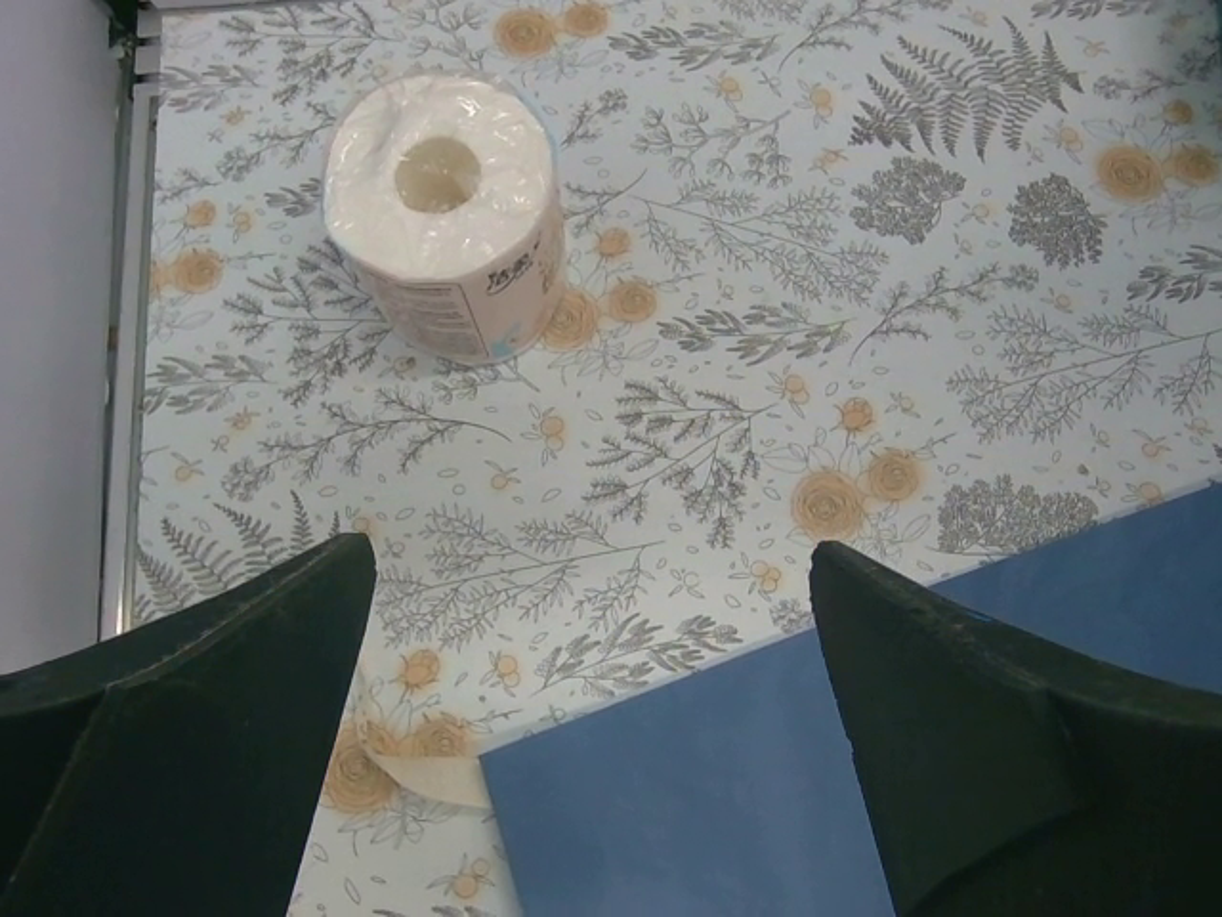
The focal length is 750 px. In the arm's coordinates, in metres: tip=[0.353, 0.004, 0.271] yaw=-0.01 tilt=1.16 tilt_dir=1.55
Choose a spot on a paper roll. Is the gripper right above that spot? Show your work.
Paper roll: pixel (440, 190)
Spot straight below the gripper: (588, 634)
Error right in the picture ≈ -0.070 m
Error up in the picture ≈ 0.193 m
Picture right, in the arm's axes = (cos(yaw), sin(yaw)) = (cos(-0.01), sin(-0.01)) = (1.000, -0.010)
Picture up, in the arm's axes = (-sin(yaw), cos(yaw)) = (0.010, 1.000)
Move = error right * picture right + error up * picture up = -0.070 * (1.000, -0.010) + 0.193 * (0.010, 1.000) = (-0.068, 0.194) m
Target = tip + move = (0.353, 0.004) + (-0.068, 0.194) = (0.285, 0.198) m
Distance to move = sqrt((-0.068)^2 + 0.194^2) = 0.206 m
Lined up (within 0.02 m)? 0.206 >= 0.02, so no
